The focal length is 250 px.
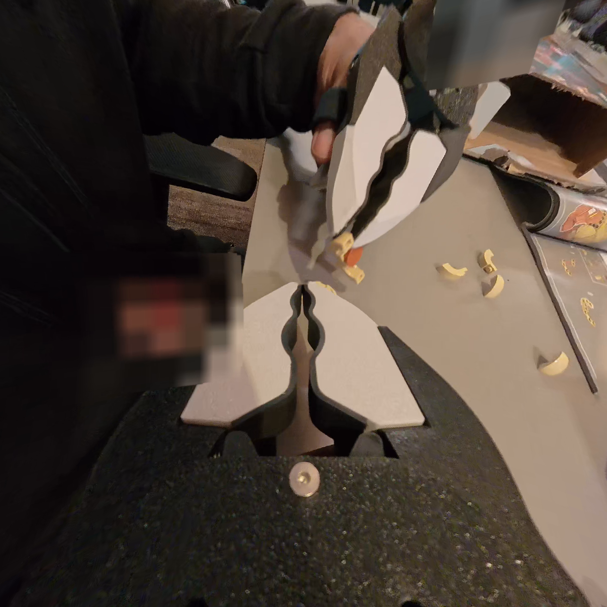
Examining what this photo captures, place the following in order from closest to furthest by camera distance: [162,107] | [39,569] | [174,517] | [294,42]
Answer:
[174,517], [39,569], [294,42], [162,107]

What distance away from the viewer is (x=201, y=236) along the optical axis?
330mm

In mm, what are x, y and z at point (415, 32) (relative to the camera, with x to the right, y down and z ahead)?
(61, -148, 139)

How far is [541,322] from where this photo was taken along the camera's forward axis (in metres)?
0.237

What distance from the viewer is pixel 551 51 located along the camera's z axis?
1.472ft

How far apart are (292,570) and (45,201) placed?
177 millimetres

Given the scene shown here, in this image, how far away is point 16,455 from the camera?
4.74 inches

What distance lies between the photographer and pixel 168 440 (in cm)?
5.9

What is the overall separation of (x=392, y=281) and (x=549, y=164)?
1.361 feet

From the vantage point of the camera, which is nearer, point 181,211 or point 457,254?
point 457,254

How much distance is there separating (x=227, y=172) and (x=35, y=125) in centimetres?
26.0

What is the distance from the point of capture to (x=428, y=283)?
0.227 metres

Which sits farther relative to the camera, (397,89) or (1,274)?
(397,89)

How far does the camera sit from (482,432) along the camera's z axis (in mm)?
62

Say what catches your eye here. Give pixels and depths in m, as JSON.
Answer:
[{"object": "table", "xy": [427, 328], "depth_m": 0.204}]

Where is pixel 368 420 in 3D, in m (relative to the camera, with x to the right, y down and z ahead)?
(0.017, 0.030, 0.064)

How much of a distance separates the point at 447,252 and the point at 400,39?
0.172 meters

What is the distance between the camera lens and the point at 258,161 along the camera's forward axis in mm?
1348
